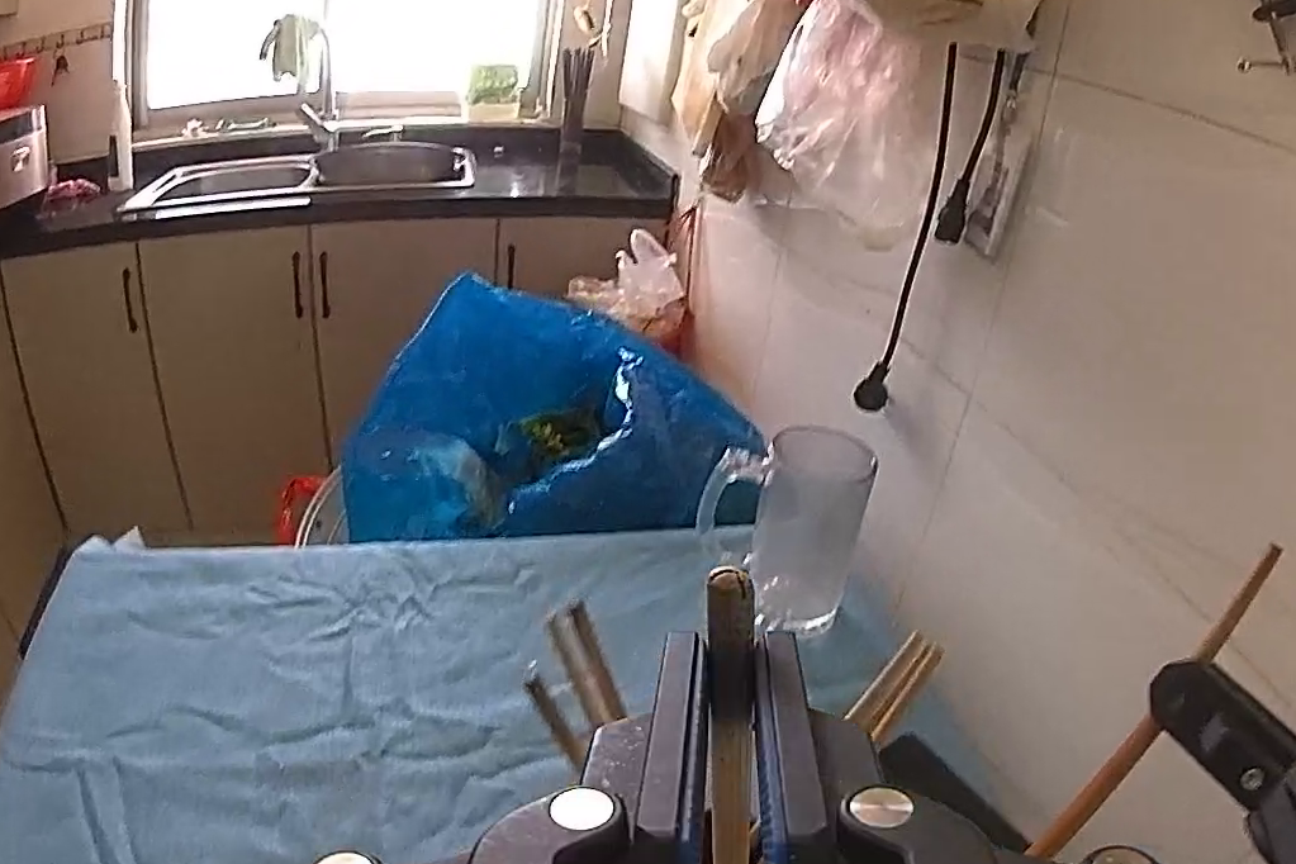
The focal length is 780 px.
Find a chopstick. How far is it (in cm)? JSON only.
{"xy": [1143, 735], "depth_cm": 17.3}
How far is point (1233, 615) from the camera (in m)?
0.165
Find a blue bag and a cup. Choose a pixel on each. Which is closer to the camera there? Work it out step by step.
Blue bag: at (523, 414), depth ~ 89.3 cm
Cup: at (819, 471), depth ~ 57.5 cm
Depths: 57.5 < 89.3
Closer to the camera: cup
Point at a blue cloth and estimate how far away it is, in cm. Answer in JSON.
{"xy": [214, 717], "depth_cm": 42.0}
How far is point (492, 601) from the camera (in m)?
0.578
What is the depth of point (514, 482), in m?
0.879
